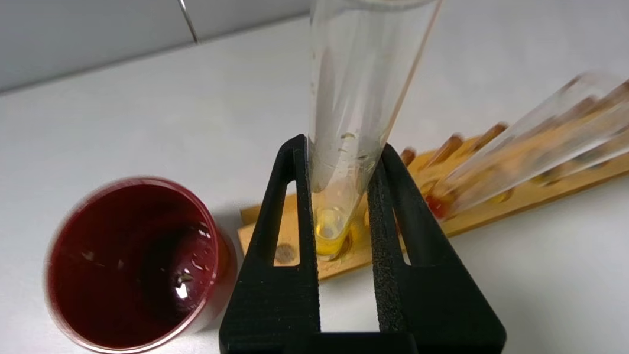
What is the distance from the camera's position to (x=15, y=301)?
10.34 inches

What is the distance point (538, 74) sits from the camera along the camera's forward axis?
327 mm

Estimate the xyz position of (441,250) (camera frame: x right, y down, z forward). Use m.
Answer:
(0.028, 0.016, 0.086)

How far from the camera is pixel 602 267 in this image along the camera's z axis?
0.276 meters

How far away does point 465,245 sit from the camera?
0.279 meters

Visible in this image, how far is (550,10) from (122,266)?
41.2 cm

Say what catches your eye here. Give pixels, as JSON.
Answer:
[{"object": "tube", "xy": [356, 98]}]

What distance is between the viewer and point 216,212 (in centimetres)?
28.4

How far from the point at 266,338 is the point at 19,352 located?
0.911ft

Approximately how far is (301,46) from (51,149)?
0.223m

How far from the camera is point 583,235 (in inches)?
11.14

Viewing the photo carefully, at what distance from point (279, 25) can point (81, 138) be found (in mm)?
194

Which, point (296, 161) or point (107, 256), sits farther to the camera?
point (107, 256)

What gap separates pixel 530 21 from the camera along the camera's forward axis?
345 mm

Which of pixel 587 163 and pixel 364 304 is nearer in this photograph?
pixel 587 163

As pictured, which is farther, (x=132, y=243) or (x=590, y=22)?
(x=590, y=22)

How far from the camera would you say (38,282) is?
0.875 ft

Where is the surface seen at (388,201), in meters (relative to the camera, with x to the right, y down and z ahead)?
(0.020, 0.007, 0.103)
